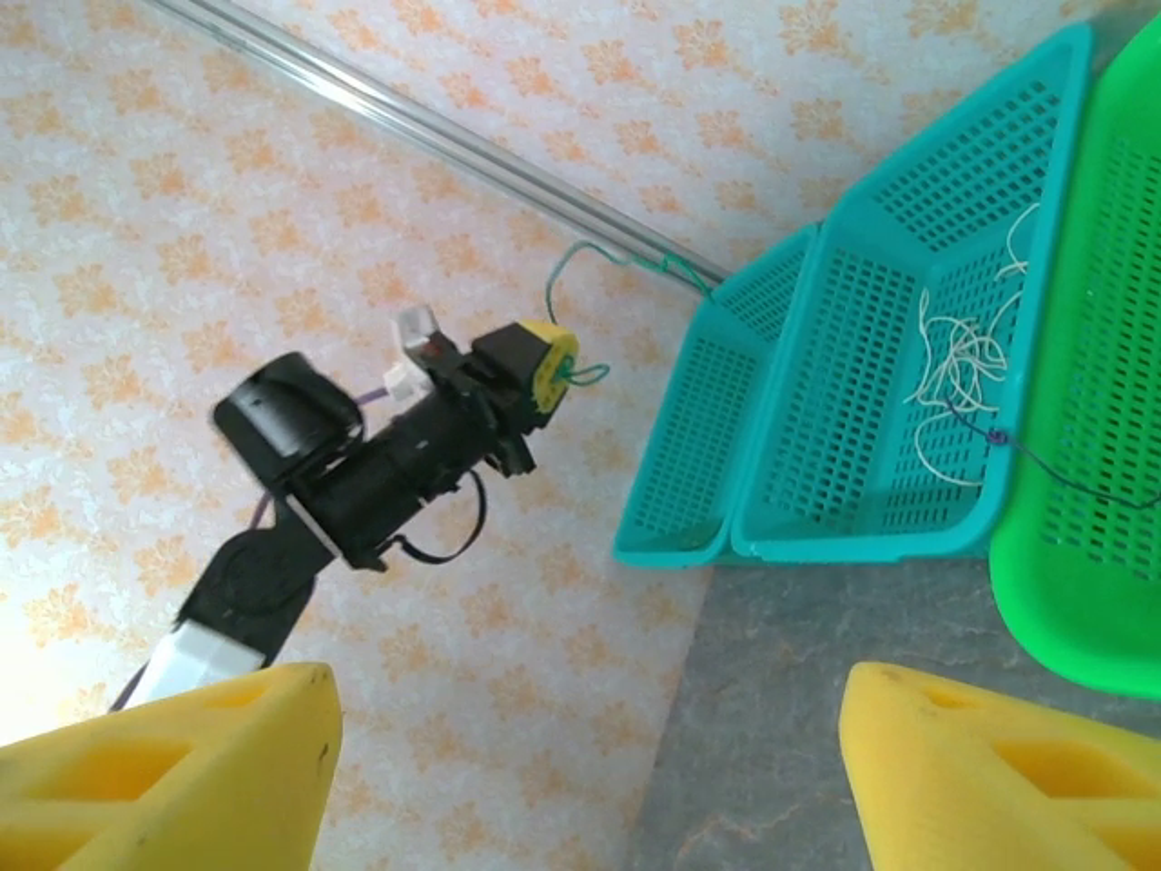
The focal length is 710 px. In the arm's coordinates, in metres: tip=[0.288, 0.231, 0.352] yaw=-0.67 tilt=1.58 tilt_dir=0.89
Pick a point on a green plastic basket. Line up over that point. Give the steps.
Green plastic basket: pixel (1074, 554)
Spot straight below the gripper: right of the image
Gap right in the image: about 0.002 m
Gap up in the image: about 0.206 m
Image right, in the arm's axes = (cos(yaw), sin(yaw)) = (cos(-0.67), sin(-0.67)) = (0.784, -0.621)
Image up, in the arm's axes = (-sin(yaw), cos(yaw)) = (0.621, 0.784)
Move = gap right * image right + gap up * image up = 0.002 * (0.784, -0.621) + 0.206 * (0.621, 0.784) = (0.129, 0.160) m
Target = tip + move = (0.288, 0.231) + (0.129, 0.160) = (0.417, 0.391) m
Length of the move = sqrt(0.129^2 + 0.160^2) = 0.206 m
Lined up already (within 0.02 m)? 0.206 >= 0.02, so no
